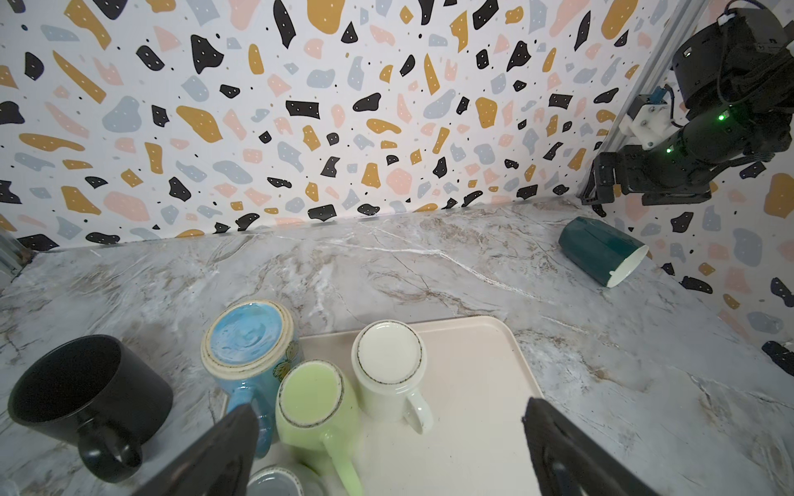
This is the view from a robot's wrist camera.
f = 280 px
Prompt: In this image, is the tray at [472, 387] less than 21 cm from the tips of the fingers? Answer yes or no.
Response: No.

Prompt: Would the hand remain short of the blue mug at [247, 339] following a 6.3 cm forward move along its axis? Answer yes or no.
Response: Yes.

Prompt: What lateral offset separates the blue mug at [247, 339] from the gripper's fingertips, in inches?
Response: Left: 5.4 in.

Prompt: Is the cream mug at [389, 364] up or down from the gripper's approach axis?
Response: Down.

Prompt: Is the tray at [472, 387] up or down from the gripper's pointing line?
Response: Down.

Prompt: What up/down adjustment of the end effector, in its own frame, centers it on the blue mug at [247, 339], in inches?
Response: Down: 3.7 in.

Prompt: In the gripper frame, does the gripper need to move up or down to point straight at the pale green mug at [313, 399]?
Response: Down.

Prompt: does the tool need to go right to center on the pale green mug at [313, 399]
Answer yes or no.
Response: No.

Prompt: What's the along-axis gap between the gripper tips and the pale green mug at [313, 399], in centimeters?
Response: Approximately 10.1 cm.

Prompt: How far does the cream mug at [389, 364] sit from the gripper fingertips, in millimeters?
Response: Approximately 199 mm.

